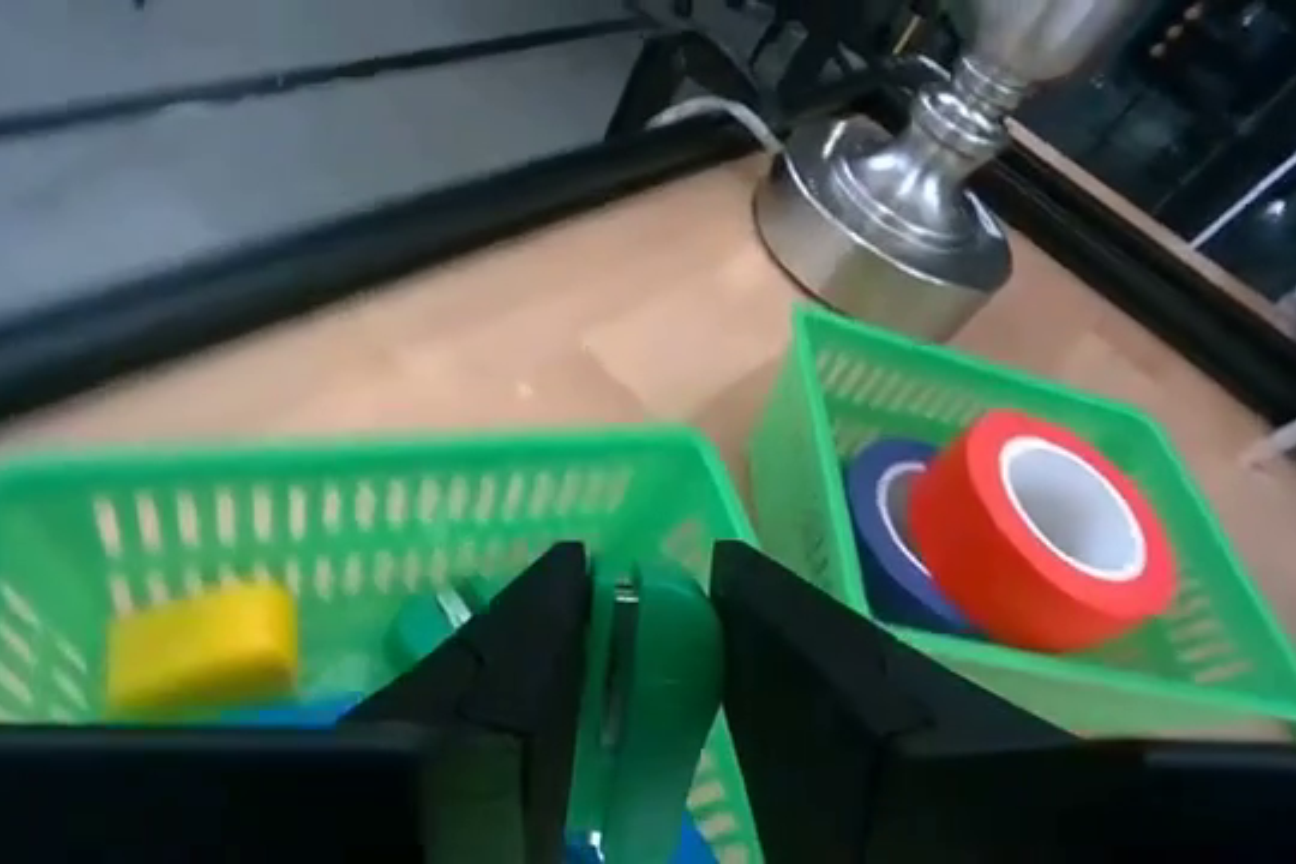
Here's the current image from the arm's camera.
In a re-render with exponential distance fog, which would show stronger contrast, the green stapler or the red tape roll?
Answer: the green stapler
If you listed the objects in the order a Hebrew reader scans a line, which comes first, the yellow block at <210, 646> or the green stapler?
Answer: the green stapler
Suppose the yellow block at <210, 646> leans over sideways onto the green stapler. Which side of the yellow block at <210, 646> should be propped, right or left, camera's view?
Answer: right
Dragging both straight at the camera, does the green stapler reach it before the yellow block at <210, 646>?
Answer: yes
